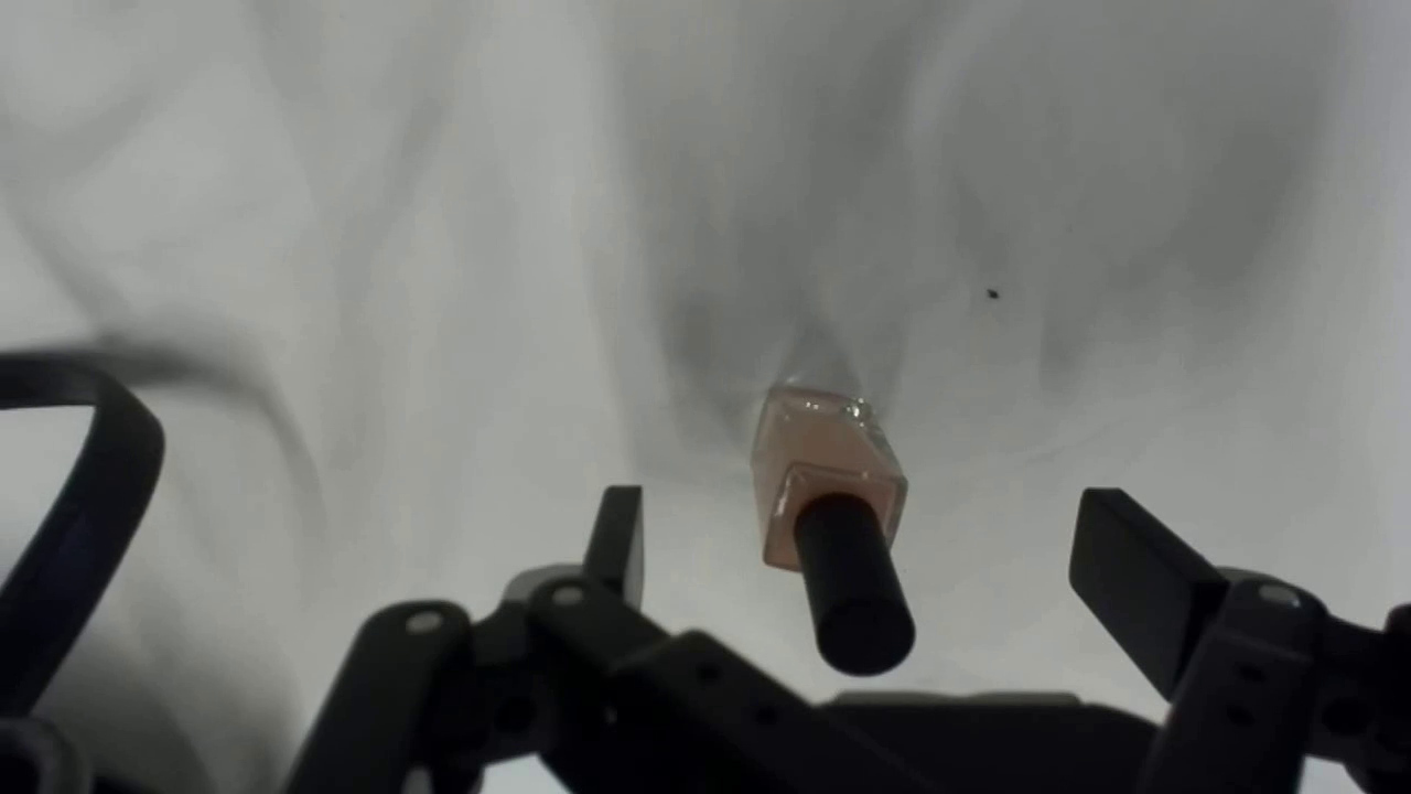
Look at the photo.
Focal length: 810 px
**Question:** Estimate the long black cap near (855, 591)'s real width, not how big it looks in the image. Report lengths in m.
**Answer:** In reality, the long black cap near (855, 591) is 0.016m wide.

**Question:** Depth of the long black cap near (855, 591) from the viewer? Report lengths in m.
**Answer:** Measured from the camera, the long black cap near (855, 591) is 0.138m away.

